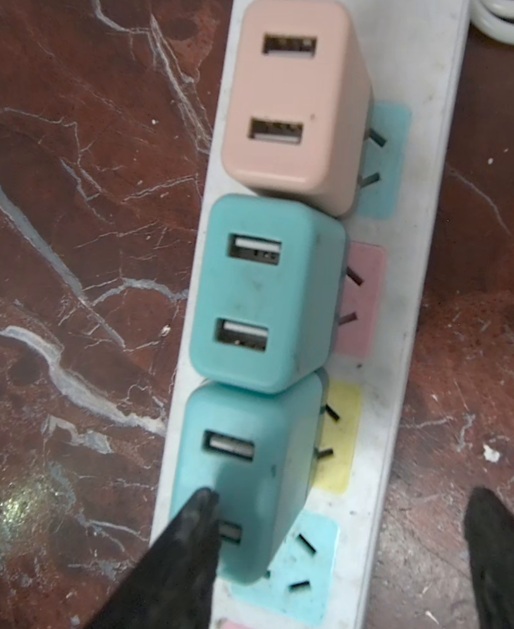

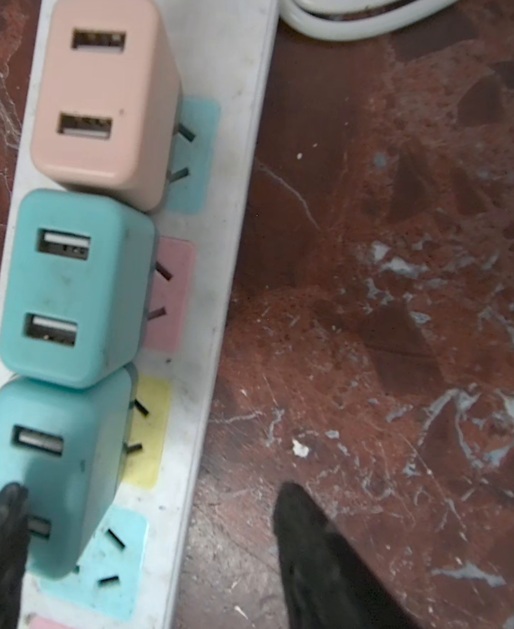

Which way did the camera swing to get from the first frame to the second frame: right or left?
right
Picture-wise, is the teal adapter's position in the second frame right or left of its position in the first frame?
left
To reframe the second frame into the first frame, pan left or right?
left
